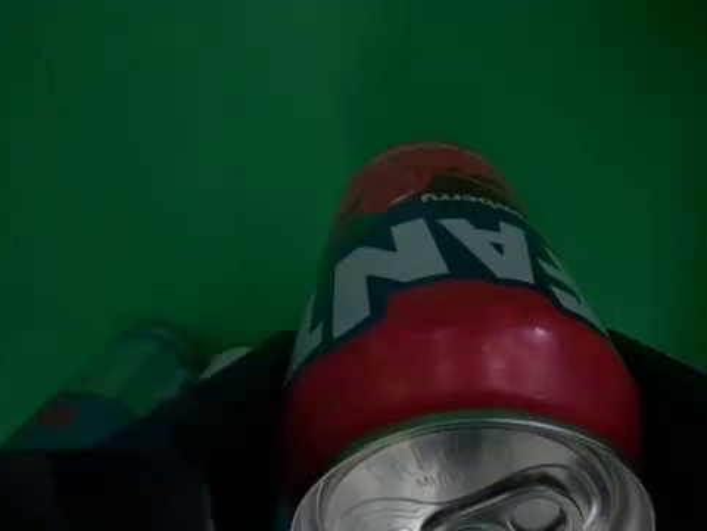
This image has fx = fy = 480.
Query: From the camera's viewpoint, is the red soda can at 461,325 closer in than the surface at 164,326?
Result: yes
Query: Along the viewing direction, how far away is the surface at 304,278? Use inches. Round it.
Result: 10 inches
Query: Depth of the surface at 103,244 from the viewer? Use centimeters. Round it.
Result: 26 centimeters
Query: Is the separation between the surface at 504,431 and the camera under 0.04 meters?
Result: no
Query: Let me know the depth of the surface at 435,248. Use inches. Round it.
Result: 3 inches
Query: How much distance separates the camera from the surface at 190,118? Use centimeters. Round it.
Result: 24 centimeters
